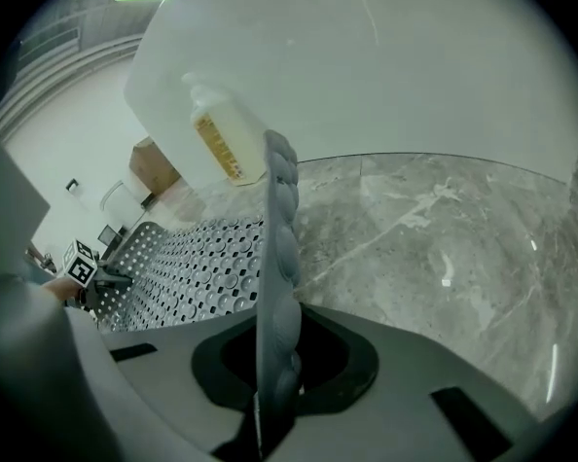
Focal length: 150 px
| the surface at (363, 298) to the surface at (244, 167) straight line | 34.3 centimetres |
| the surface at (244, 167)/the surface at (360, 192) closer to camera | The surface at (360, 192) |
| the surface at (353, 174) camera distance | 23.2 centimetres |
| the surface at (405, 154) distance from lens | 21.7 centimetres |
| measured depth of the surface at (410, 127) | 18.4 centimetres |
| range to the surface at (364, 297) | 11.6 centimetres |
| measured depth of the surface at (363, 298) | 11.6 centimetres |
